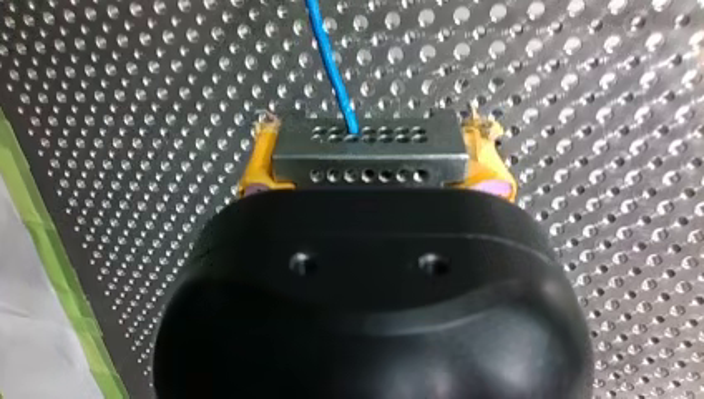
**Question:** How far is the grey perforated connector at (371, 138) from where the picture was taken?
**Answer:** 12.5 cm, roughly.

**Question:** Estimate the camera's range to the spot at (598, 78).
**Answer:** The depth is 28.0 cm.

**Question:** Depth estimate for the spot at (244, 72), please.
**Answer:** Somewhere near 34.4 cm.

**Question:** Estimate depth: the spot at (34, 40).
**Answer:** Approximately 38.6 cm.

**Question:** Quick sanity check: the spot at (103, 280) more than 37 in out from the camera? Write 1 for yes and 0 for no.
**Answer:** 0

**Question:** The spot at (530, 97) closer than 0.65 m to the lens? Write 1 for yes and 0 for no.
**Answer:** 1

